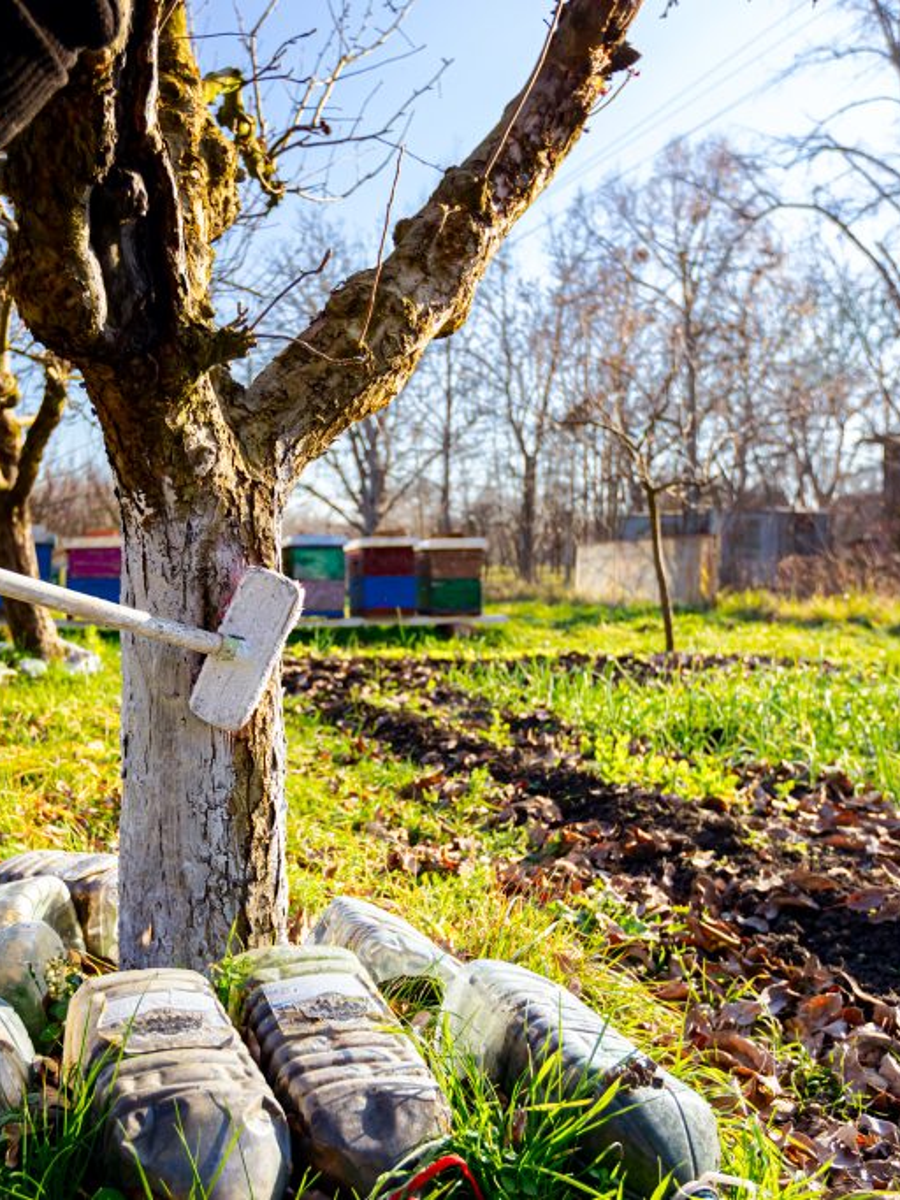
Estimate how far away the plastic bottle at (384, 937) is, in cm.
241.2
